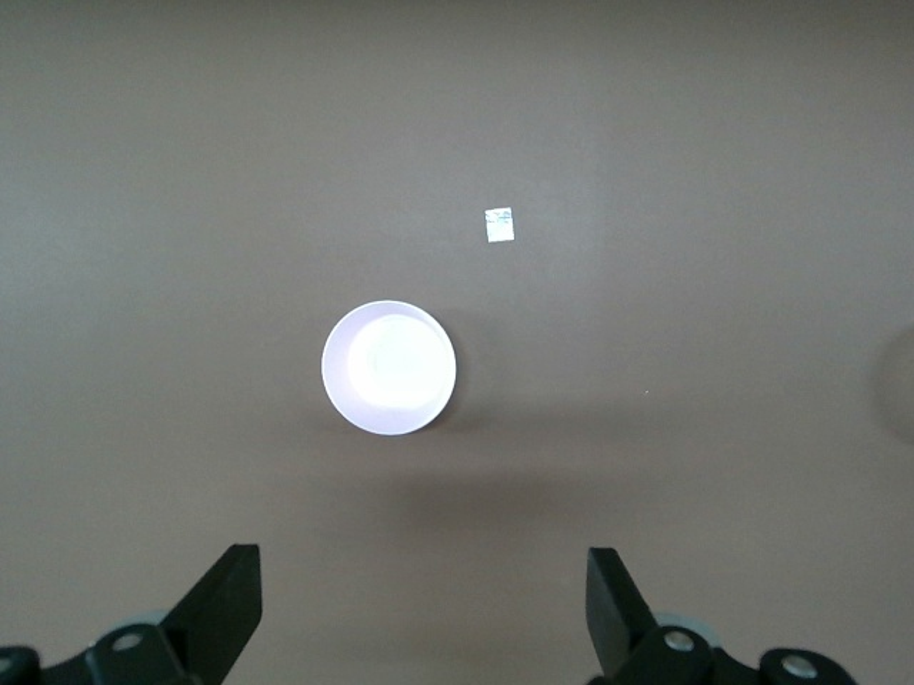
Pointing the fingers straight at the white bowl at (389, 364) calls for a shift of 6.0 cm left and 1.4 cm up.
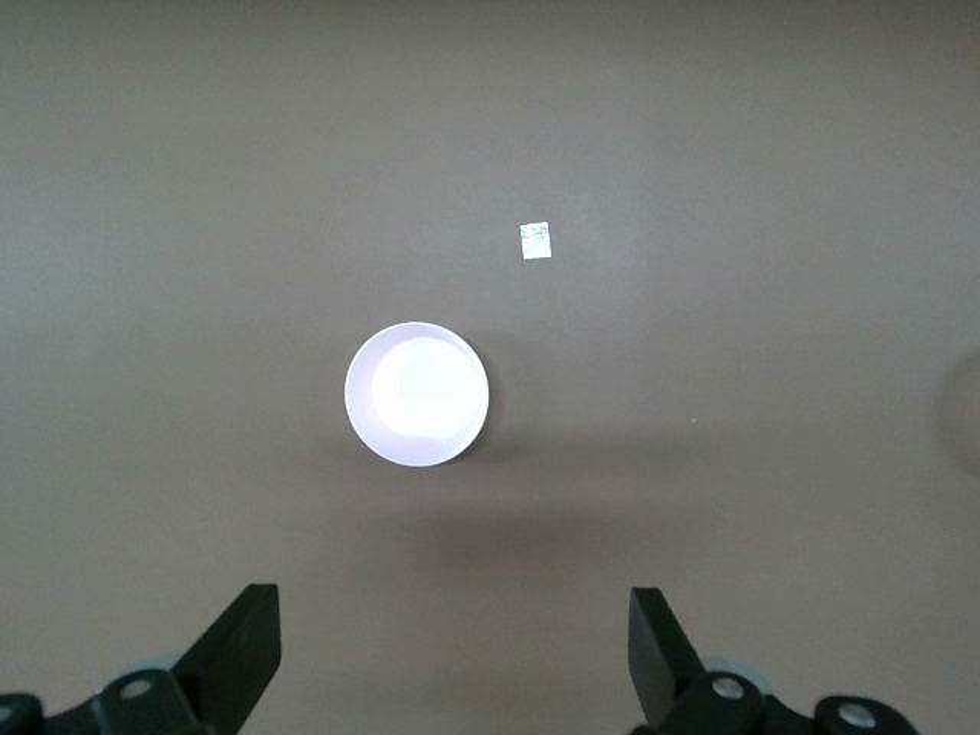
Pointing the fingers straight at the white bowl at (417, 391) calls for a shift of 6.0 cm left and 1.4 cm up.
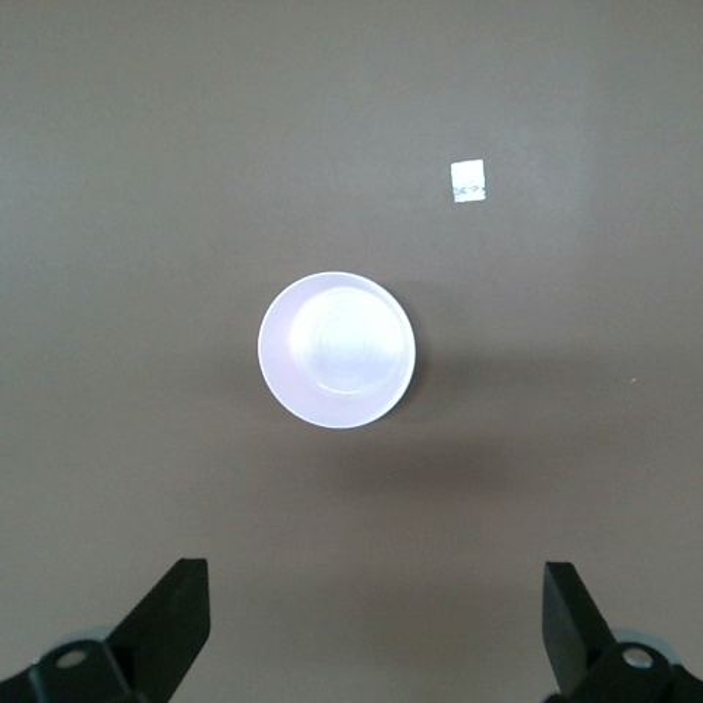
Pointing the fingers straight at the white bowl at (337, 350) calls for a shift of 5.5 cm left and 4.1 cm up.
